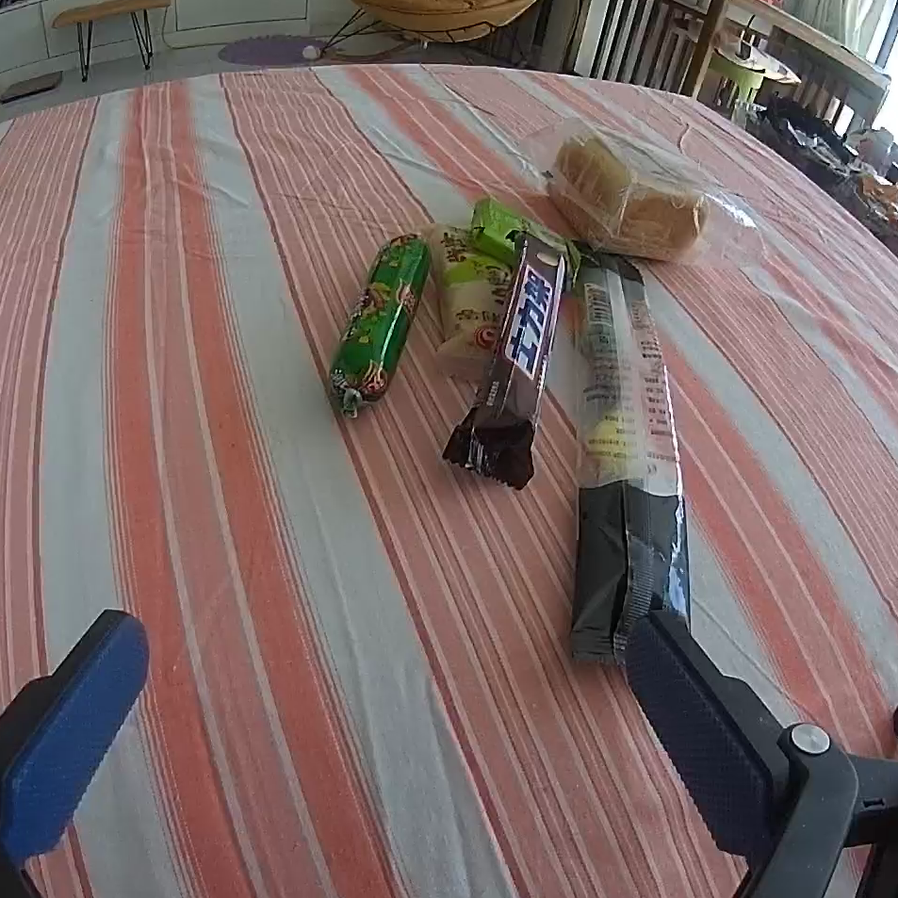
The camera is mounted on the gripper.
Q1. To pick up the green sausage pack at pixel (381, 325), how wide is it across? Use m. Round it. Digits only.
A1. 0.02

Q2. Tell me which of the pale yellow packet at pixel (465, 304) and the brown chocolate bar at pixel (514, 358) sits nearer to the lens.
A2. brown chocolate bar

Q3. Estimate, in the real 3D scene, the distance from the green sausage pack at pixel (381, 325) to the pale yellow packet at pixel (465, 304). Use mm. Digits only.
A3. 41

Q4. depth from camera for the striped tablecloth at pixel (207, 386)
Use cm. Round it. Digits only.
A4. 21

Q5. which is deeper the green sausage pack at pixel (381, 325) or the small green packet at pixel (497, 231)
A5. small green packet

